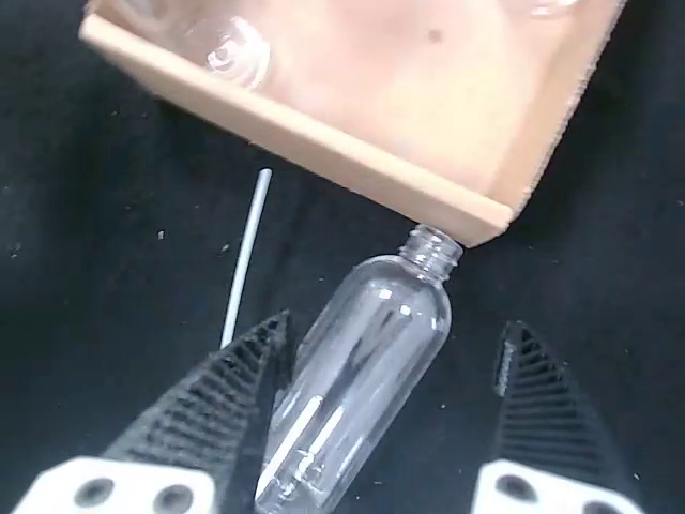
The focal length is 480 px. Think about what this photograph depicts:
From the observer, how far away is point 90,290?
0.207 m

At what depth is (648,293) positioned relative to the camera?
188mm

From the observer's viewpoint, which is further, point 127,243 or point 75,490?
point 127,243

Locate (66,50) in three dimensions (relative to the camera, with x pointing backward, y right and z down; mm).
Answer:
(-213, -117, -88)

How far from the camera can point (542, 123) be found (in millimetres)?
167

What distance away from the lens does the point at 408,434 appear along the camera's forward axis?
7.60 inches

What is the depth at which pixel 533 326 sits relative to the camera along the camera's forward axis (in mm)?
191

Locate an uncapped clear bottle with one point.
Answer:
(364, 352)

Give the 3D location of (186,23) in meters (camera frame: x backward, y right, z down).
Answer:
(-0.208, -0.063, -0.098)

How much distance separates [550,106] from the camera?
165 mm

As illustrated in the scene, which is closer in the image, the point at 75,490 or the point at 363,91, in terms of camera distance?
the point at 75,490

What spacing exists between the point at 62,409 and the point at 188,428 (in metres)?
0.149

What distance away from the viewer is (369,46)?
20.1 cm

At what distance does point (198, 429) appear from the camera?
0.297 feet

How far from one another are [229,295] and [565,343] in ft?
0.443

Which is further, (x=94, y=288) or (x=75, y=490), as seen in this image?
(x=94, y=288)

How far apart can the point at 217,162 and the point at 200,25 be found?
2.35 inches

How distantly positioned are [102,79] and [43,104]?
0.094 ft

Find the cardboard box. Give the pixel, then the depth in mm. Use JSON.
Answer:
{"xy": [352, 118], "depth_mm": 200}
